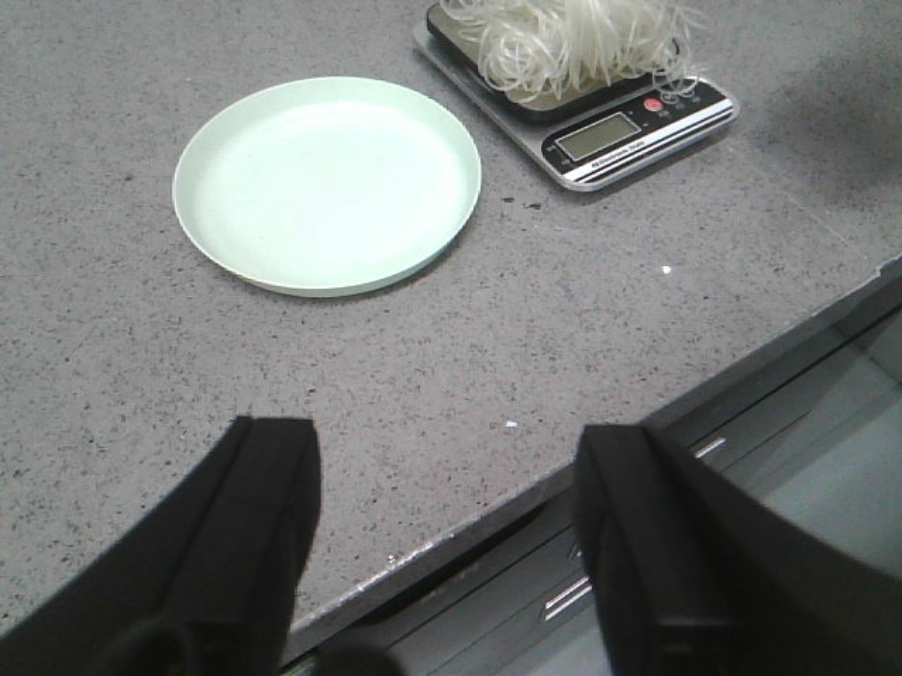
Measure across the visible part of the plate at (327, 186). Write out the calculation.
Actual span ~ 17.9 cm
Edge pixels: (174, 187), (479, 187)
Span in the image = 479 - 174 = 305 px
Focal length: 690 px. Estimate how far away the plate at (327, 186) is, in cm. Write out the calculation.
Distance = focal length * actual span / span in the image = 690 * 17.9 / 305 = 40.5 cm
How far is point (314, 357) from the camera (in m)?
0.362
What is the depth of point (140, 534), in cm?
8.2
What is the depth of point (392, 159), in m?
0.445
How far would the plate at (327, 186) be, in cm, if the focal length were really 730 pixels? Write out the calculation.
Distance = focal length * actual span / span in the image = 730 * 17.9 / 305 = 42.8 cm
